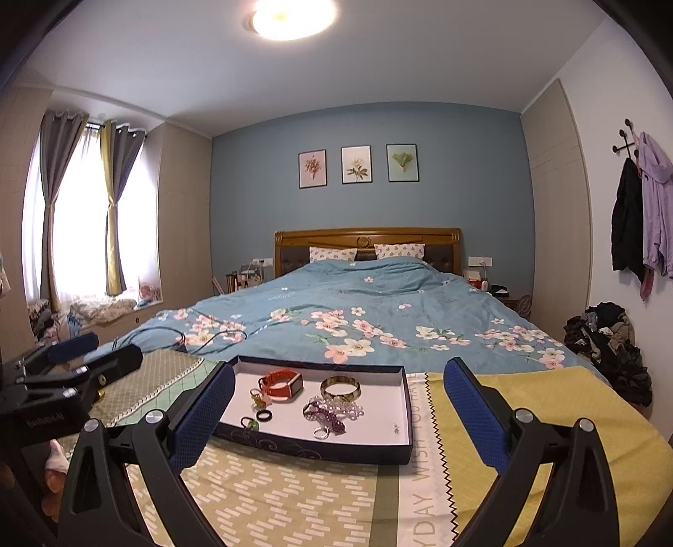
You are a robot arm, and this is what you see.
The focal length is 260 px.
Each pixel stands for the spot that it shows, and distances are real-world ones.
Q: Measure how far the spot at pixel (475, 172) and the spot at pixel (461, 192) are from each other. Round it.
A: 0.3 m
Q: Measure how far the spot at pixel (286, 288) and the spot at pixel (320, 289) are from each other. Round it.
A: 0.4 m
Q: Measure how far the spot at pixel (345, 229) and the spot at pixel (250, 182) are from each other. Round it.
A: 1.3 m
